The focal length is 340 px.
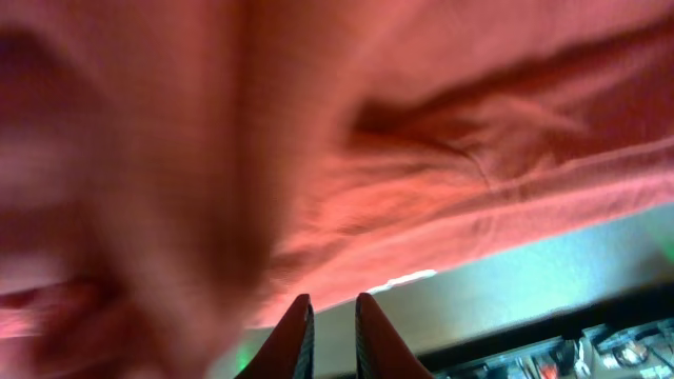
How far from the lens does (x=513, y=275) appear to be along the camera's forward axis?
235 mm

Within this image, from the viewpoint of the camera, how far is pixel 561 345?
35.8 centimetres

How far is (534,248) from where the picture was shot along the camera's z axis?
0.682 ft

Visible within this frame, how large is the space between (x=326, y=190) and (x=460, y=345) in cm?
30.9

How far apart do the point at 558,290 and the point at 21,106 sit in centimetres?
34.1

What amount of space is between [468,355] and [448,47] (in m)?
0.354

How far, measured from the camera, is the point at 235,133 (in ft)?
0.326

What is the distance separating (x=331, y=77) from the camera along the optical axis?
0.291 ft

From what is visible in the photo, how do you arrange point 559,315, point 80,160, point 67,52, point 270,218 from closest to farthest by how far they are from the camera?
point 67,52
point 80,160
point 270,218
point 559,315

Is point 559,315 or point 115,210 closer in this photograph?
point 115,210

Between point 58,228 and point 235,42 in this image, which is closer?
point 235,42

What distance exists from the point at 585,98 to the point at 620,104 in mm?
12

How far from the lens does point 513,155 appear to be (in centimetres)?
10.9

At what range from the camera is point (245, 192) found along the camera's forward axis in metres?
0.118

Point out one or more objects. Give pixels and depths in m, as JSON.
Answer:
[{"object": "shirt", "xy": [421, 158], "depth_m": 0.106}]

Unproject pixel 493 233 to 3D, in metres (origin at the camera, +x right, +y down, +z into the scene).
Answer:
(0.076, 0.021, 0.169)

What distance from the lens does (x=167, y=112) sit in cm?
9.0

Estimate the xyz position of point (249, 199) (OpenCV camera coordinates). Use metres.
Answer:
(-0.032, 0.003, 0.120)
